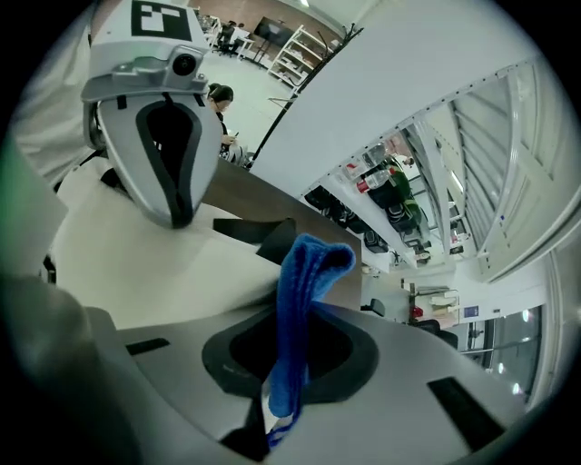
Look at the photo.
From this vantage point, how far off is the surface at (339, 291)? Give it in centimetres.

38.0

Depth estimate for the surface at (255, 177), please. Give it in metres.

0.321

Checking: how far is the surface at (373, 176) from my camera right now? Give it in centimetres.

57.3

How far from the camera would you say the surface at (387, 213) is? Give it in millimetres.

969

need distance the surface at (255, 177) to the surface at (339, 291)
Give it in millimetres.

397

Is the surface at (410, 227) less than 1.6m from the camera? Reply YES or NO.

YES.

